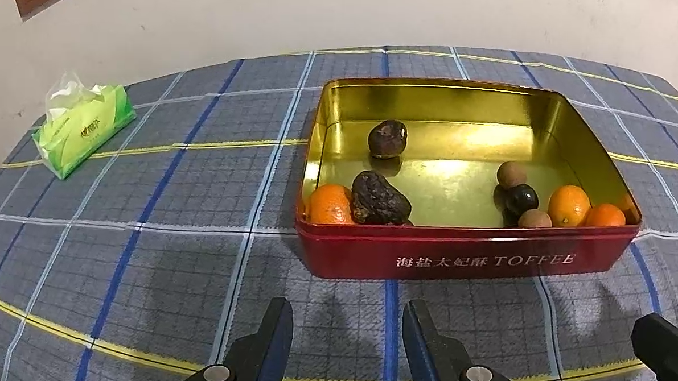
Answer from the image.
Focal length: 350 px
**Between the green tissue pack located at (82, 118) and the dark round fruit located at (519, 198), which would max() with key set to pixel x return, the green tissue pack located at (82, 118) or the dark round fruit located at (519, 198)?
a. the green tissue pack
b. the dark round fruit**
b

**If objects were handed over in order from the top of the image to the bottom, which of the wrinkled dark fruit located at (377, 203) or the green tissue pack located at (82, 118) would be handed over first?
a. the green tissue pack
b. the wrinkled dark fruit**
a

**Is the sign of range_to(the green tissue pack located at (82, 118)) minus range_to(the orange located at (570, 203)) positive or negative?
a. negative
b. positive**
b

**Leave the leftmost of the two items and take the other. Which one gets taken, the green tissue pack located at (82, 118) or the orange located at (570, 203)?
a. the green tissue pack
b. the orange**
b

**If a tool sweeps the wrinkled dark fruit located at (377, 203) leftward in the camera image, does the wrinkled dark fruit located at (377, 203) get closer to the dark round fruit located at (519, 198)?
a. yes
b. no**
b

